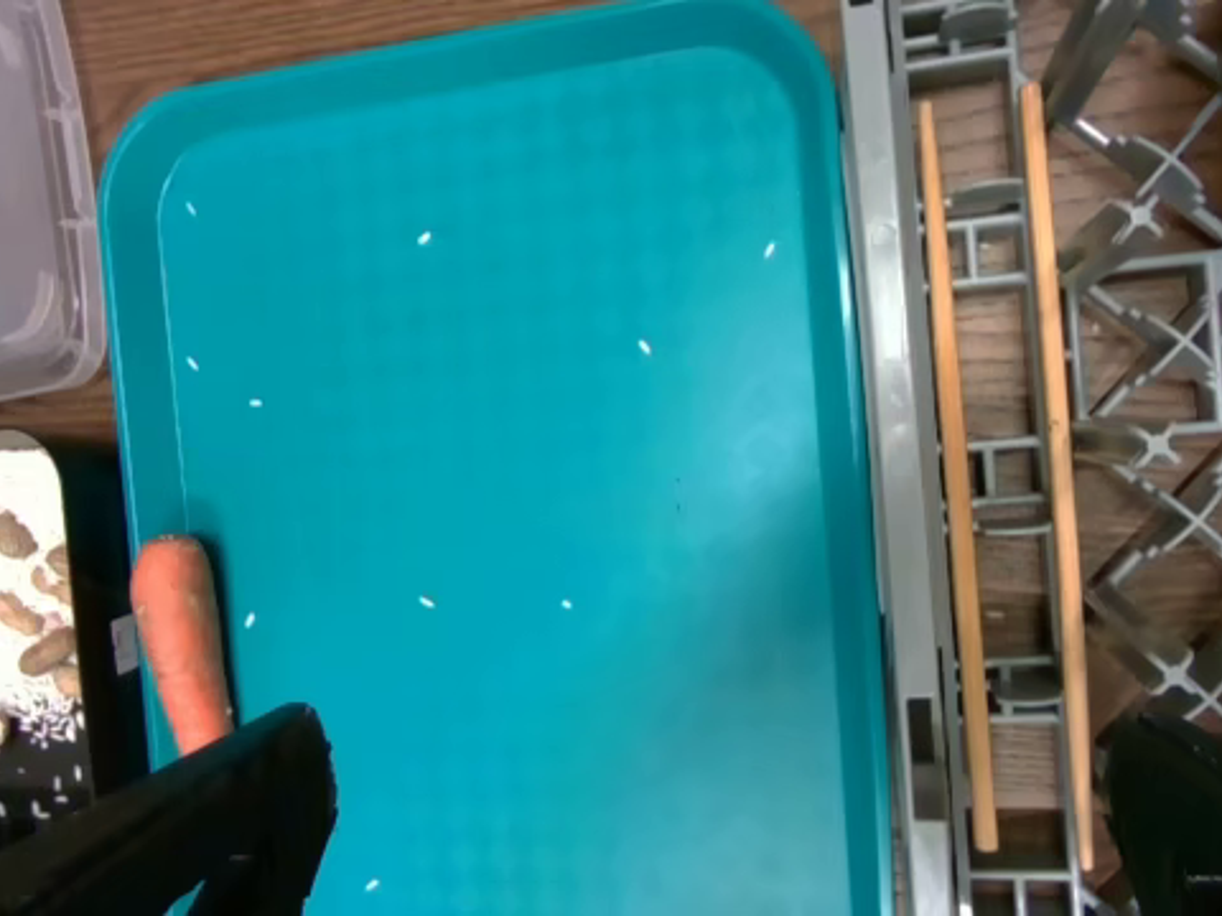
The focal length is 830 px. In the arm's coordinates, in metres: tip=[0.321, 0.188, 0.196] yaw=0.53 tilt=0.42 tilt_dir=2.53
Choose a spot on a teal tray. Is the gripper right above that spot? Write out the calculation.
Teal tray: pixel (482, 296)
Where the gripper would land: (830, 530)
Offset right in the picture ≈ -0.133 m
Offset up in the picture ≈ 0.086 m
Picture right, in the arm's axes = (cos(yaw), sin(yaw)) = (cos(0.53), sin(0.53)) = (0.863, 0.506)
Picture up, in the arm's axes = (-sin(yaw), cos(yaw)) = (-0.506, 0.863)
Move = offset right · picture right + offset up · picture up = -0.133 · (0.863, 0.506) + 0.086 · (-0.506, 0.863) = (-0.158, 0.007) m
Goal = tip + move = (0.321, 0.188) + (-0.158, 0.007) = (0.163, 0.195) m
Length of the move = √((-0.158)² + 0.007²) = 0.158 m
Lined up (within 0.02 m)? 0.158 ≥ 0.02, so no
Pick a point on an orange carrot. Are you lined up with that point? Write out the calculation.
Orange carrot: pixel (176, 609)
Where the gripper would land: (830, 530)
Offset right in the picture ≈ -0.255 m
Offset up in the picture ≈ -0.036 m
Picture right, in the arm's axes = (cos(yaw), sin(yaw)) = (cos(0.53), sin(0.53)) = (0.863, 0.506)
Picture up, in the arm's axes = (-sin(yaw), cos(yaw)) = (-0.506, 0.863)
Move = offset right · picture right + offset up · picture up = -0.255 · (0.863, 0.506) + (-0.036) · (-0.506, 0.863) = (-0.202, -0.160) m
Goal = tip + move = (0.321, 0.188) + (-0.202, -0.160) = (0.119, 0.028) m
Length of the move = √((-0.202)² + (-0.160)²) = 0.258 m
Lined up (within 0.02 m)? 0.258 ≥ 0.02, so no
